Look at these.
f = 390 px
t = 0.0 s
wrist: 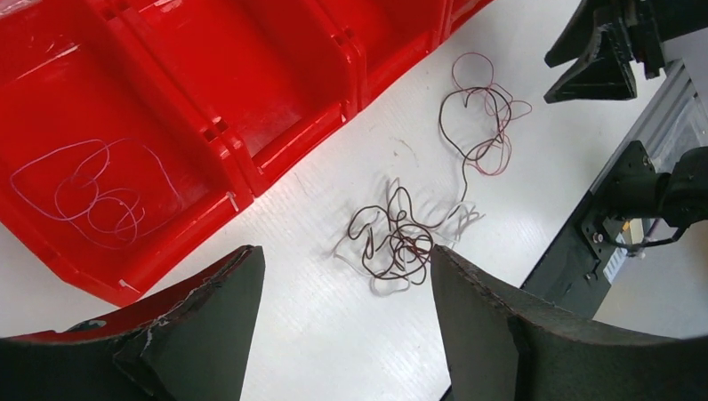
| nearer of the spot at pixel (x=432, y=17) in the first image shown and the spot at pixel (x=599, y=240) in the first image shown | The spot at pixel (x=432, y=17) in the first image shown. |
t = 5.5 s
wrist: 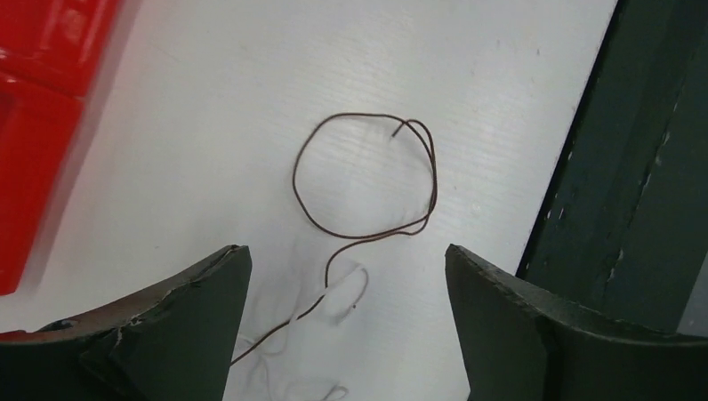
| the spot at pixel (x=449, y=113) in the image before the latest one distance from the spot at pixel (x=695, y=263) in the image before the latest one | 22.5 in. |
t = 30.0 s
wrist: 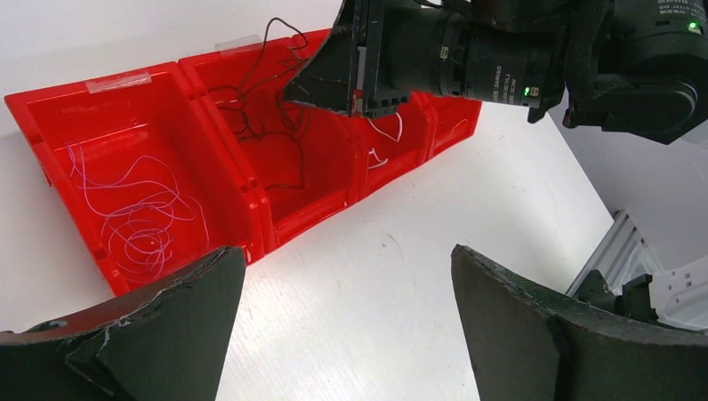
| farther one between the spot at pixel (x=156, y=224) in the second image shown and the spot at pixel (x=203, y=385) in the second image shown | The spot at pixel (x=156, y=224) in the second image shown. |
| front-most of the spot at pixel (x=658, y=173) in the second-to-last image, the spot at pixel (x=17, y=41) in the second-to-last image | The spot at pixel (x=17, y=41) in the second-to-last image. |
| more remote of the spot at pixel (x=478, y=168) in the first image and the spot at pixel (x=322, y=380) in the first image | The spot at pixel (x=478, y=168) in the first image. |
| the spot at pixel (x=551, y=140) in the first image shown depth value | 20.0 in. |
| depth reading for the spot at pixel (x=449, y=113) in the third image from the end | 17.1 in. |
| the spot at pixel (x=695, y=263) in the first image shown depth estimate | 26.0 in. |
